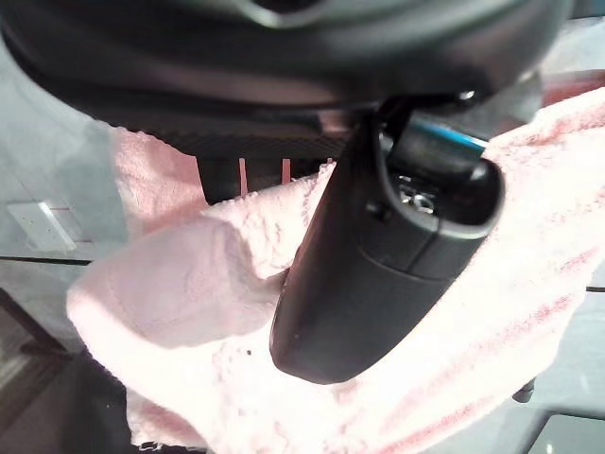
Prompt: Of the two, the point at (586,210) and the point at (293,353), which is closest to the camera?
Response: Pretty sure it's the point at (293,353).

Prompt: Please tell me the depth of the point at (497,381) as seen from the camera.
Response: Close to 17.2 centimeters.

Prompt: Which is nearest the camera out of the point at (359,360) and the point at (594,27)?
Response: The point at (359,360) is nearer the lens.

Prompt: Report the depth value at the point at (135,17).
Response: 3.9 centimeters or so.

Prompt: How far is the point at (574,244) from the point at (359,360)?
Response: Around 13.5 centimeters, point to point.

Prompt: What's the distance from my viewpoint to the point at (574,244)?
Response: It's 13.9 centimeters away.

